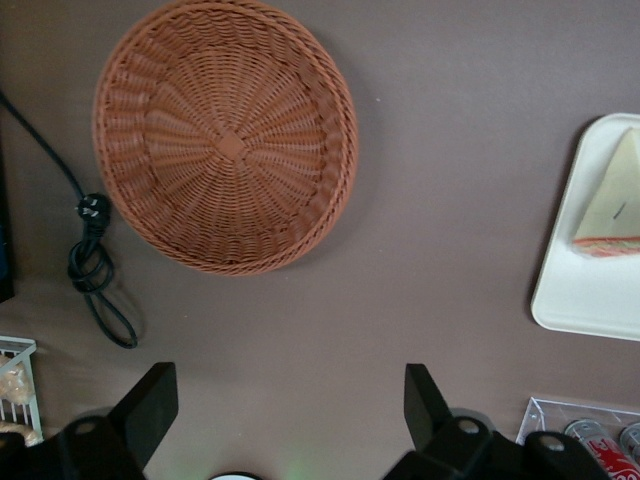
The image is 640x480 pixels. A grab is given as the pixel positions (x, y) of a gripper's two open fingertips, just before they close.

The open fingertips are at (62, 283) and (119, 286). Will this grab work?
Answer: No

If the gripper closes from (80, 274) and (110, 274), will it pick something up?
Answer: No

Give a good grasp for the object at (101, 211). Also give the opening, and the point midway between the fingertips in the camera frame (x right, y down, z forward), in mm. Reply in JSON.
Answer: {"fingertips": [[67, 251], [119, 281]], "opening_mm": 80, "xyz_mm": [-314, 29, 528]}

